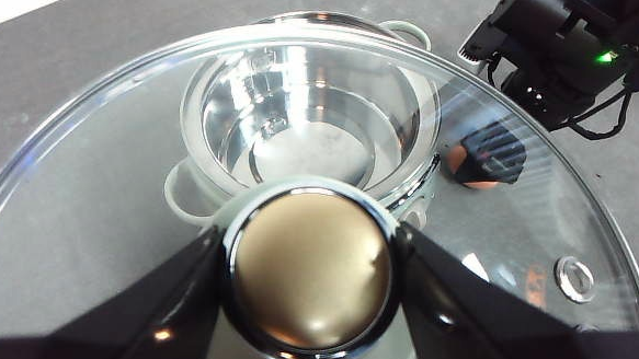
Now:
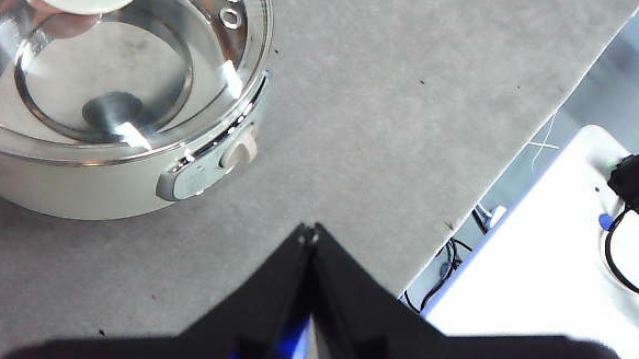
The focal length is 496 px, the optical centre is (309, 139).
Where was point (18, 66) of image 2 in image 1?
[251, 149]
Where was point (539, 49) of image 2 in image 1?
out of view
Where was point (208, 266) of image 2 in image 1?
hidden
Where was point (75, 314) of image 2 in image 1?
hidden
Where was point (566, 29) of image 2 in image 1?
out of view
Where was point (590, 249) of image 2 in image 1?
out of view
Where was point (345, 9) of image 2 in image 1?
hidden
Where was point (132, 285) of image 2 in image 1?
hidden
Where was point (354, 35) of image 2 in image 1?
hidden
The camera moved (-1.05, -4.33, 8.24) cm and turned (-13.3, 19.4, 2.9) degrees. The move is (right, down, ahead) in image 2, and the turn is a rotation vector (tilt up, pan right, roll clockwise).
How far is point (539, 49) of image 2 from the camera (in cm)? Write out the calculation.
Same point in image 1: out of view, so can't triangulate
Depth by eye ≈ 61.1 cm
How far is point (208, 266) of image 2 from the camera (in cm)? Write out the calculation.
Same point in image 1: hidden, so can't triangulate
Depth by eye ≈ 41.6 cm
